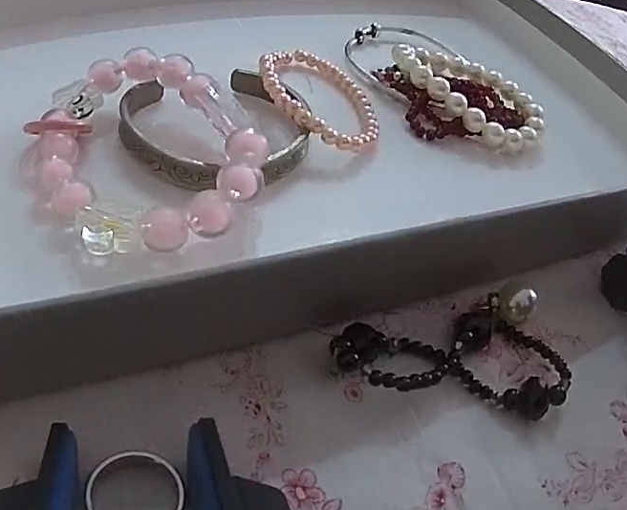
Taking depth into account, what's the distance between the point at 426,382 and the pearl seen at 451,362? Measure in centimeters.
approximately 0.9 centimetres
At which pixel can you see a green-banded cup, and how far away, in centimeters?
This image doesn't seem to have a green-banded cup in it.
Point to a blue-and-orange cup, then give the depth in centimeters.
This photo doesn't show any blue-and-orange cup.
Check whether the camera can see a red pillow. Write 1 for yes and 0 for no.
0
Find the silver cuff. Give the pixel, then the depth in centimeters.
174,161, 17.6 centimetres
